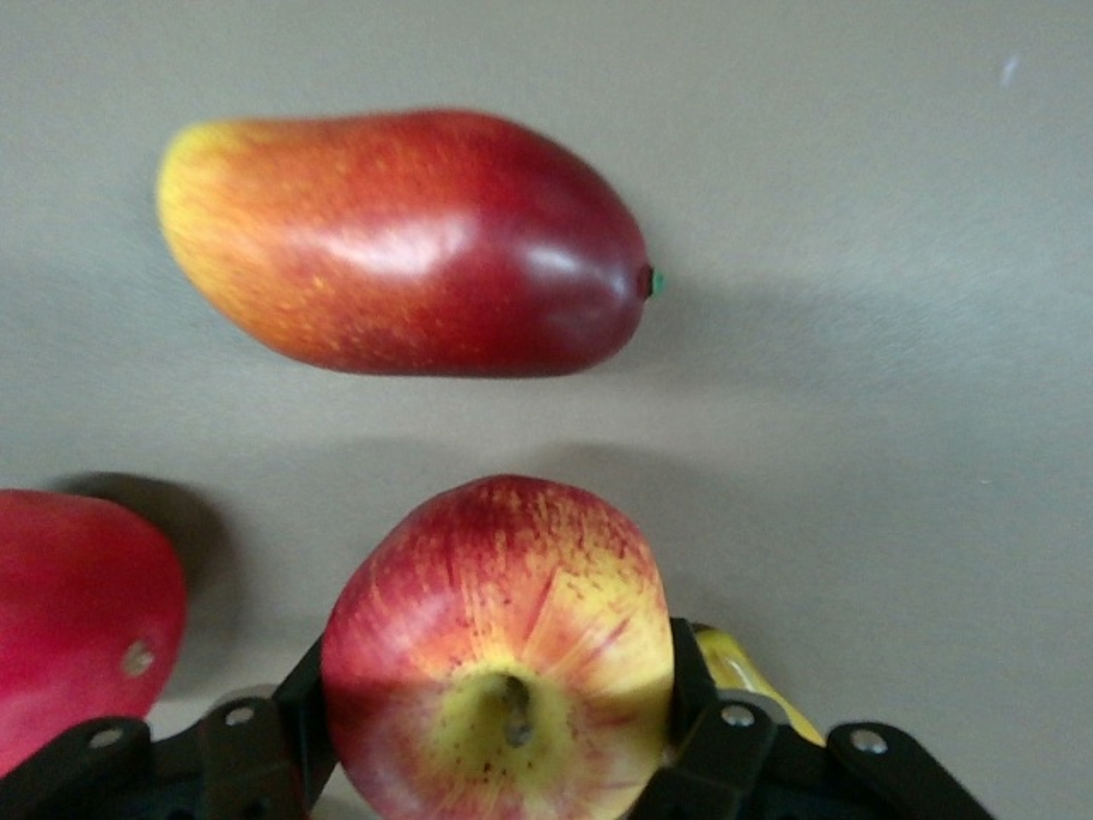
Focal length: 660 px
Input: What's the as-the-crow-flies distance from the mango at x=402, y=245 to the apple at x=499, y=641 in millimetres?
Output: 83 mm
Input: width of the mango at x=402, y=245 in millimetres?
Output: 59 mm
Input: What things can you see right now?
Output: I can see a red and yellow mango, a red and yellow apple, part of a pinkish-red fruit, part of something yellow, and black gripper fingers.
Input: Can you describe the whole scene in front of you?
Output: A red and yellow apple is between my black gripper fingers, with a mango lying beyond it on a plain grey surface. Part of a pinkish-red fruit shows at the left edge, and something yellow is partly hidden behind the right finger.
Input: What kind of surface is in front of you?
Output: A plain grey surface
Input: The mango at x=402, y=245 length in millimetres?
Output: 113 mm
